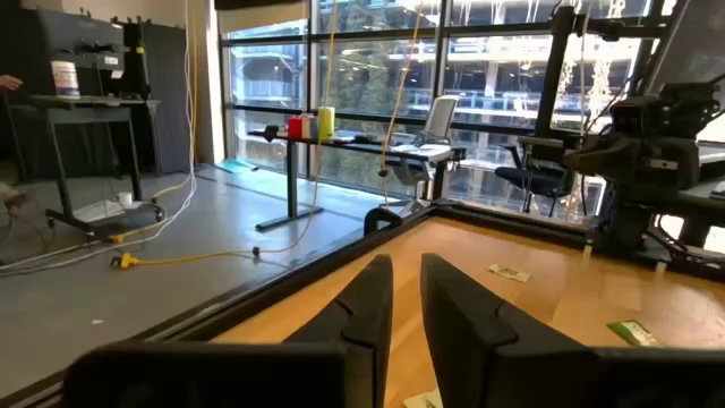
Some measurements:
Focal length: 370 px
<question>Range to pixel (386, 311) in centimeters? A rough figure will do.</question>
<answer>7 centimeters</answer>
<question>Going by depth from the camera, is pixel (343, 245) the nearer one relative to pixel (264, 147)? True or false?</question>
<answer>true</answer>
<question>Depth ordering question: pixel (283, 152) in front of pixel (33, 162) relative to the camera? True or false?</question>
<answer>false</answer>
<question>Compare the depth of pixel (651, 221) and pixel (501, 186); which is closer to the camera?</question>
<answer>pixel (651, 221)</answer>
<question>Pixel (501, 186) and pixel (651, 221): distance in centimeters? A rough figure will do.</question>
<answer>238 centimeters</answer>
